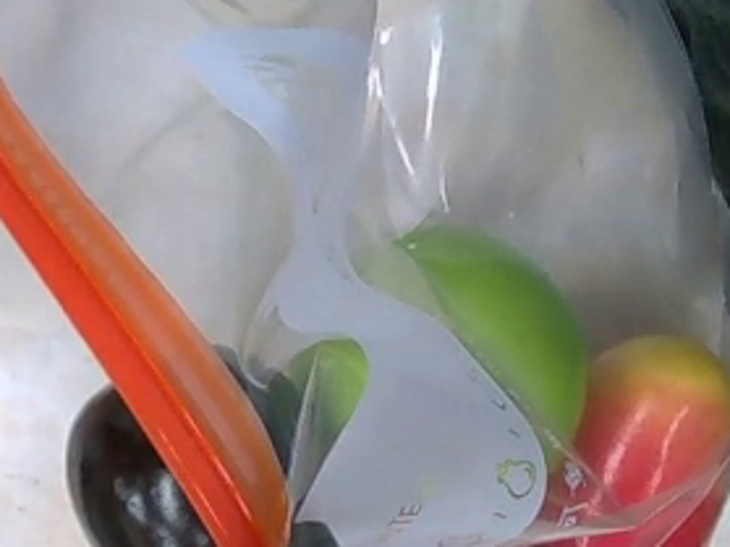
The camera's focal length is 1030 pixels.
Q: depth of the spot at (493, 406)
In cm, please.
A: I'd say 23.0 cm.
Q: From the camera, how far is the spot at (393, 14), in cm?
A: About 35.3 cm.
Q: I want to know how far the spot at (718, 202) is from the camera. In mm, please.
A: About 337 mm.
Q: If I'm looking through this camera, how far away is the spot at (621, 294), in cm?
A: Approximately 34.2 cm.
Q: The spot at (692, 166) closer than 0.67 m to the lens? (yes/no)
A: Yes.
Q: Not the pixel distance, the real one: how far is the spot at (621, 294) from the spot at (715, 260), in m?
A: Around 0.031 m, point to point.
